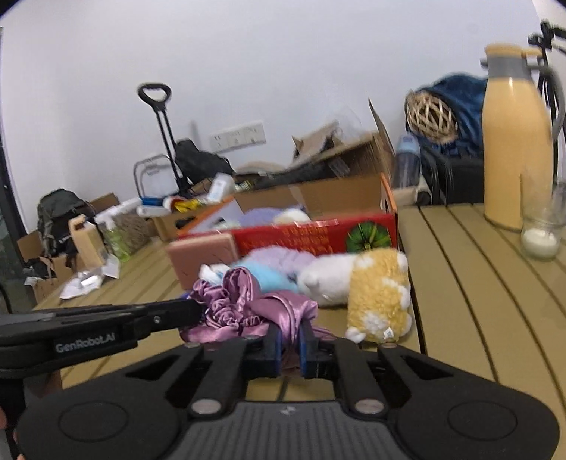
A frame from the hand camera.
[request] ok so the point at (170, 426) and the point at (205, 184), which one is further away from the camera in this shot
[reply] Farther: the point at (205, 184)
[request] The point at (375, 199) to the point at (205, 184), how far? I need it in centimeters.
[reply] About 55.4 centimetres apart.
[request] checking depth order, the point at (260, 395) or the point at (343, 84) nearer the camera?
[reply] The point at (260, 395) is the nearer one.
